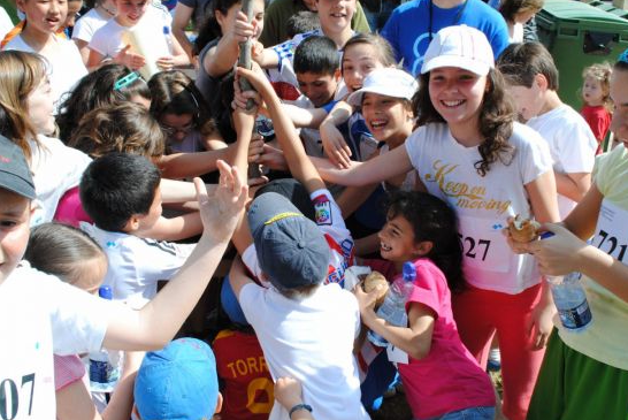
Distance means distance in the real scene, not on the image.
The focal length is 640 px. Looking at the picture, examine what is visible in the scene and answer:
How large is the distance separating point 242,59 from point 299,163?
1.76ft

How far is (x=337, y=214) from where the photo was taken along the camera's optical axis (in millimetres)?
2881

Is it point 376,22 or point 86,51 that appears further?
point 376,22

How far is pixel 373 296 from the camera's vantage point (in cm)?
257

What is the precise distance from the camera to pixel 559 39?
24.7 feet

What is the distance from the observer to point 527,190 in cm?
261

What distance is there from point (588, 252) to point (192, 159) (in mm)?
1975

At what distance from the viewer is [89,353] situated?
2163mm

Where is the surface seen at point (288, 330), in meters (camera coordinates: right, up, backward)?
(-0.09, -0.44, -2.30)

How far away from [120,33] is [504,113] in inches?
119

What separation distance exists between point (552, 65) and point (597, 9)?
206 inches

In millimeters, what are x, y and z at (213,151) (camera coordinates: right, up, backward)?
(-513, 299, -3267)

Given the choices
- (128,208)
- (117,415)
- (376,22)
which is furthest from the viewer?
(376,22)

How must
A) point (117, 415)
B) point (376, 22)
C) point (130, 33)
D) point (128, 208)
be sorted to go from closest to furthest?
1. point (117, 415)
2. point (128, 208)
3. point (130, 33)
4. point (376, 22)

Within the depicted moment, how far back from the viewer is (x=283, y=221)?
2303 mm

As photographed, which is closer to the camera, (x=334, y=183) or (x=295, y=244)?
(x=295, y=244)

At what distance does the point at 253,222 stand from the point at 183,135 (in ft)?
4.01

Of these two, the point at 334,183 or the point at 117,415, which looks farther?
the point at 334,183

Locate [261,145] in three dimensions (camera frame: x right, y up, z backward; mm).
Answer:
(-253, 312, -3099)

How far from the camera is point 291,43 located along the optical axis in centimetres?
395

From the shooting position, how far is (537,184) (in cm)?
255

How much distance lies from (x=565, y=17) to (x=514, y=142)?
5.65 m

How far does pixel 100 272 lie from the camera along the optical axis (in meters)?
2.18
